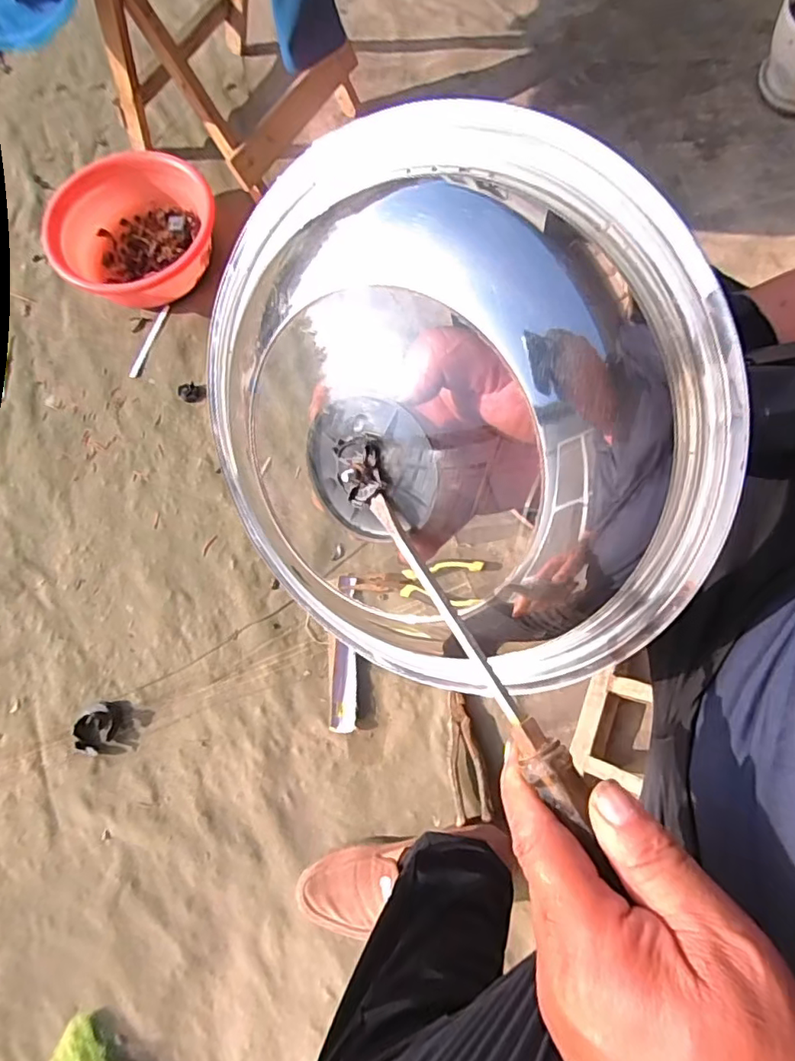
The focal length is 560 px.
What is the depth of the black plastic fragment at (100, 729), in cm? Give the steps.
Endpoints: (72, 727), (127, 727)
Real span ≈ 7.1 cm
Apparent span = 127 − 72 = 55 px
Distance from the camera = focal length × real span / apparent span = 560 × 7.1 / 55 = 72.3 cm
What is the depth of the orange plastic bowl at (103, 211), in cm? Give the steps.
Endpoints: (40, 229), (214, 229)
Real span ≈ 27.3 cm
Apparent span = 214 − 40 = 174 px
Distance from the camera = focal length × real span / apparent span = 560 × 27.3 / 174 = 87.9 cm
